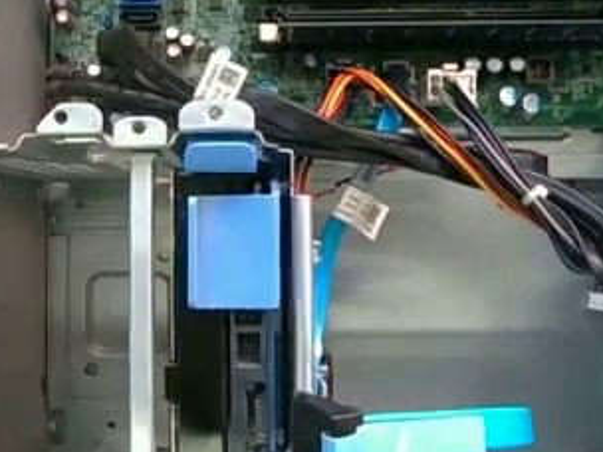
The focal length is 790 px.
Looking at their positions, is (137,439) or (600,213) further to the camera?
(600,213)

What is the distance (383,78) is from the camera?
0.964 feet

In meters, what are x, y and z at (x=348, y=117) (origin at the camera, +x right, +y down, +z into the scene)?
(0.019, -0.044, 0.320)

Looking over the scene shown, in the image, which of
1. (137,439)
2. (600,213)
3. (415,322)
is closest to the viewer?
(137,439)

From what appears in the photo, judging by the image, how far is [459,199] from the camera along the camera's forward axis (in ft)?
1.124

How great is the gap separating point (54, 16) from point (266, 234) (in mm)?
178

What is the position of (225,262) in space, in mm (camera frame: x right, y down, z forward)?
(-18, 8, 181)

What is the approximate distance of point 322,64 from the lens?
0.319m

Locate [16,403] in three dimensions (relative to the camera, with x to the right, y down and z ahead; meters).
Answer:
(-0.101, 0.063, 0.276)

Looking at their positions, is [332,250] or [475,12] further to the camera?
[475,12]

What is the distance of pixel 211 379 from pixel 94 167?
0.088 m

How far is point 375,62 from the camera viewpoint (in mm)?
317

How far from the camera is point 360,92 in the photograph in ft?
1.049

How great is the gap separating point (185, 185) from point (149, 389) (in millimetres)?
48

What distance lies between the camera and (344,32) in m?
0.301

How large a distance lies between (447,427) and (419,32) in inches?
7.49

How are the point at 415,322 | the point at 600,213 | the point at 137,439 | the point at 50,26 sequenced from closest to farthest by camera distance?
the point at 137,439, the point at 600,213, the point at 50,26, the point at 415,322

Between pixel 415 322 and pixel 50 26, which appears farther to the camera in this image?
pixel 415 322

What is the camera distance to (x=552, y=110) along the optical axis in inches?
12.87

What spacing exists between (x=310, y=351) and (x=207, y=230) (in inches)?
1.59

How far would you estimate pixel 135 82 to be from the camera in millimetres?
269

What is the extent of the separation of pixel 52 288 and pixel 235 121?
0.600 feet

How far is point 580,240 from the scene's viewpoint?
0.266m
